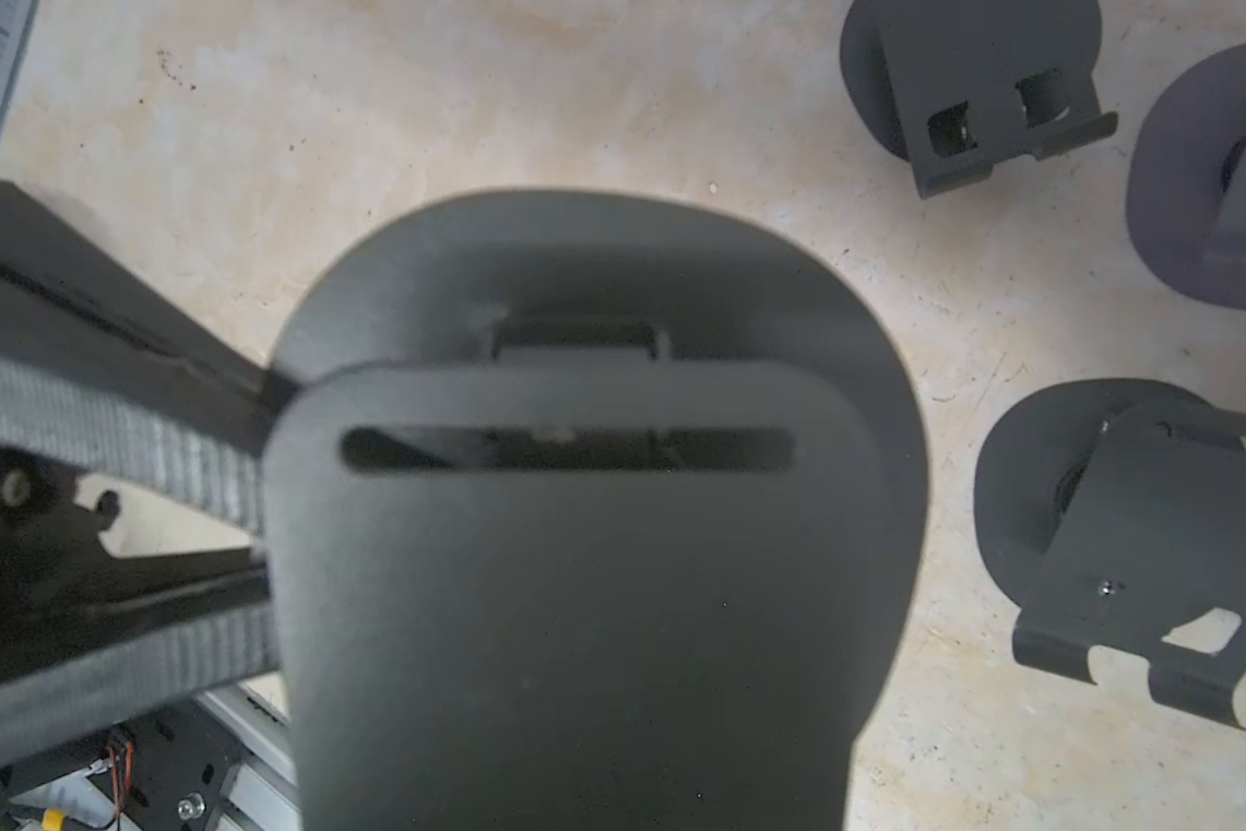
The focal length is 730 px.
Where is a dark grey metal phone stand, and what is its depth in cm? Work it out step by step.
Location: (1148, 521)
Edge pixels: (1126, 651), (1201, 400)
Apparent size = sqrt((1201 - 1126)^2 + (651 - 400)^2) = 262 px
Actual size: about 7.5 cm
Distance = focal length * actual size / apparent size = 730 * 7.5 / 262 = 20.9 cm
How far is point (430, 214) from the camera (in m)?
0.078
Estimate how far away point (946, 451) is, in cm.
27.4
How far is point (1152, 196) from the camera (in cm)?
25.1
